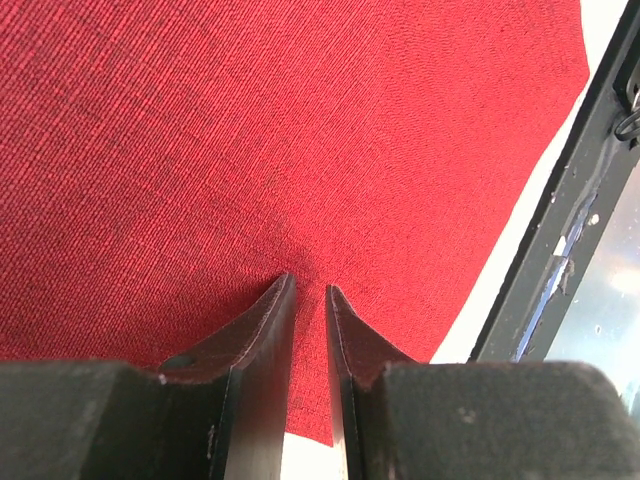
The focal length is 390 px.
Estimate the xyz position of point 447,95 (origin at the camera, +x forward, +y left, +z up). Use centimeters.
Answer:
(16.6, -5.3, 6.4)

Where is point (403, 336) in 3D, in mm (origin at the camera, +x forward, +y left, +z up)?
(198, -41, -46)

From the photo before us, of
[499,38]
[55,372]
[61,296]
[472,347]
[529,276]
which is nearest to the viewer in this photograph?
[55,372]

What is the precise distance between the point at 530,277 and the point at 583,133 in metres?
0.112

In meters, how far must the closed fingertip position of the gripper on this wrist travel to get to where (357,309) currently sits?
0.034

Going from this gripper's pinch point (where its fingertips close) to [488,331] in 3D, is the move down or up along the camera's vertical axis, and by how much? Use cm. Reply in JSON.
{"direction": "down", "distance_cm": 4.5}

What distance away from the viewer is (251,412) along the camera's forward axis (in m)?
0.079

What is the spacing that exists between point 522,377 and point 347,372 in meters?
0.041

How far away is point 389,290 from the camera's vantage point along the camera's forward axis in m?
0.182

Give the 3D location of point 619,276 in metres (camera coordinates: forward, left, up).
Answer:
(0.442, -0.339, -0.036)

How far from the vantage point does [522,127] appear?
7.93 inches

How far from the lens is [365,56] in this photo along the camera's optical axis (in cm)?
13.8

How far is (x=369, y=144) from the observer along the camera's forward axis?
0.493 feet

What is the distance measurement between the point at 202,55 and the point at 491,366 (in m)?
0.108

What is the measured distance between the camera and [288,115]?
128 millimetres

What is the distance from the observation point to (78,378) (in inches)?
1.31

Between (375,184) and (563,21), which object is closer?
(375,184)

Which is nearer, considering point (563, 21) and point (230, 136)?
point (230, 136)

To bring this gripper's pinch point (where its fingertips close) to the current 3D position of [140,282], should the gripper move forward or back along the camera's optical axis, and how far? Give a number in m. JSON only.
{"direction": "back", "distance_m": 0.033}

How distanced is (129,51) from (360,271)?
0.113m

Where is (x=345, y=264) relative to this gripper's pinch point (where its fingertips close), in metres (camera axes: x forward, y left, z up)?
(0.013, -0.016, 0.011)

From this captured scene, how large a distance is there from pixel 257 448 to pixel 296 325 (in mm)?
74

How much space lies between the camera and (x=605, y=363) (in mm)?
525

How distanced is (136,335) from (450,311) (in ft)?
0.524

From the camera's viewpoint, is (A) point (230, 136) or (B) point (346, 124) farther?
(B) point (346, 124)

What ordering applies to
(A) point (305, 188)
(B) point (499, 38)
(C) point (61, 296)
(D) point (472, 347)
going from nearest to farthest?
(C) point (61, 296)
(A) point (305, 188)
(B) point (499, 38)
(D) point (472, 347)

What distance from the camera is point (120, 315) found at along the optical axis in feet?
0.382
